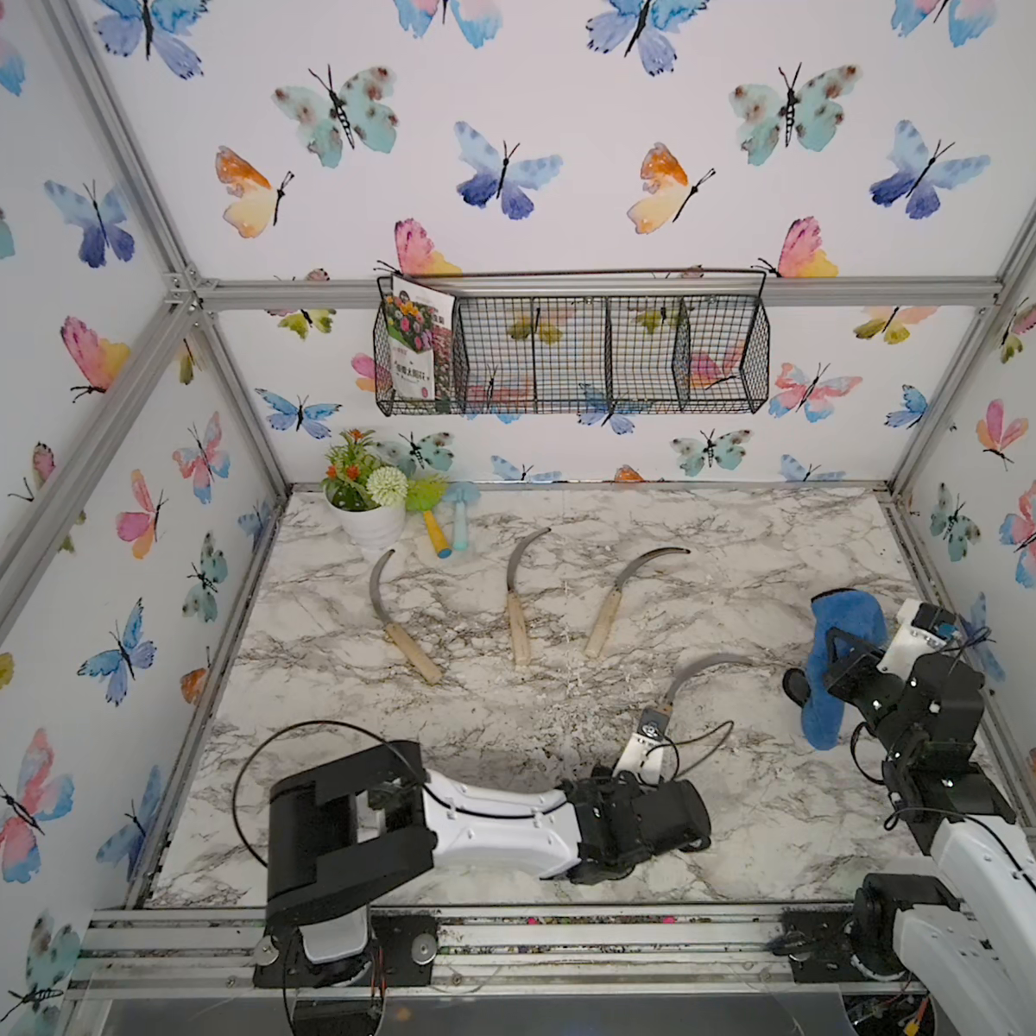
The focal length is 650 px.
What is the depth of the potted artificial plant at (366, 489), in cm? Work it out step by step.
Edge pixels: (340, 436), (391, 542)
Actual size ≈ 19.2 cm
Size in pixels = √((391 - 340)² + (542 - 436)²) = 118 px
Distance from the camera = focal length × actual size / size in pixels = 650 × 19.2 / 118 = 105.8 cm
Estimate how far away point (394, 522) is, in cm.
109.8
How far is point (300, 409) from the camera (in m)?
1.140
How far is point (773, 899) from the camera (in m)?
0.796
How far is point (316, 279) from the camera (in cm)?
95.5
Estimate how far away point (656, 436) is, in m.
1.200
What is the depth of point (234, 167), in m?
0.843
